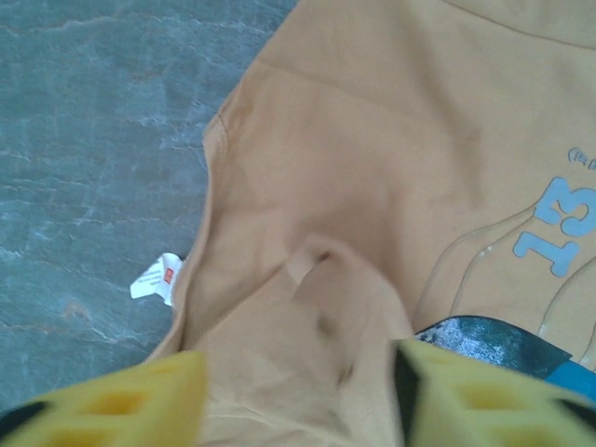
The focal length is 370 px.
point (461, 371) depth value: 7.1 cm
point (297, 346) z distance from camera: 19.9 cm
distant one of point (420, 69), point (69, 236): point (69, 236)
range to point (332, 347): 19.6 cm
point (531, 149) depth from viewpoint: 18.1 cm
point (233, 423) depth (from camera): 20.5 cm
